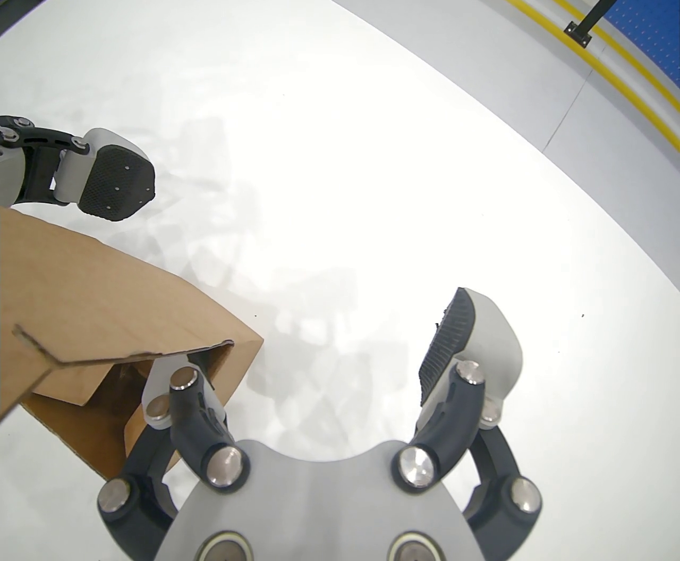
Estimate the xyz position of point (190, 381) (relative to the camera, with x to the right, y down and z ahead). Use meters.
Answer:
(-0.044, 0.030, 0.083)

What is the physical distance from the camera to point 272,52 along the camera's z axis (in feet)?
0.775

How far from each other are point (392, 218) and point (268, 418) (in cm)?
18.1

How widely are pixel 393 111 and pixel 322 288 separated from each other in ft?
0.597

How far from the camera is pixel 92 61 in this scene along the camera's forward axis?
224 mm

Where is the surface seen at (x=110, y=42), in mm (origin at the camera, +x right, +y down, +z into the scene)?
(-214, -245, 229)

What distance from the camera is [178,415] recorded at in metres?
0.074

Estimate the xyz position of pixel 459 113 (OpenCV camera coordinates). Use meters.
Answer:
(0.126, -0.167, 0.236)

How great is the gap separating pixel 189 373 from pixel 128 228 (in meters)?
0.176

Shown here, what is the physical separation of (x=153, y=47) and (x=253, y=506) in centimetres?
36.4

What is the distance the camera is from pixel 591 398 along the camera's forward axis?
0.202 metres

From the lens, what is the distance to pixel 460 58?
1.022 metres

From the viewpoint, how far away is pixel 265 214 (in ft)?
0.687

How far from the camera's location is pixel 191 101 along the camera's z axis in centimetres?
22.2

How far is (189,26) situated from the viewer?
23.7 cm

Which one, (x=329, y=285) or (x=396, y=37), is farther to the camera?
(x=396, y=37)

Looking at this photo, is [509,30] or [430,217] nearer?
[430,217]

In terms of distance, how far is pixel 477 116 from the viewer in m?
0.237

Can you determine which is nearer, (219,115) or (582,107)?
(219,115)

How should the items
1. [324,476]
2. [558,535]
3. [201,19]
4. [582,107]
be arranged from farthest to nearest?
[582,107] → [201,19] → [558,535] → [324,476]

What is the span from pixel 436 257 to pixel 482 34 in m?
1.539

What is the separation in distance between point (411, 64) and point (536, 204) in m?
0.184

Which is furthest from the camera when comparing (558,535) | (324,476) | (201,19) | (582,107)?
(582,107)
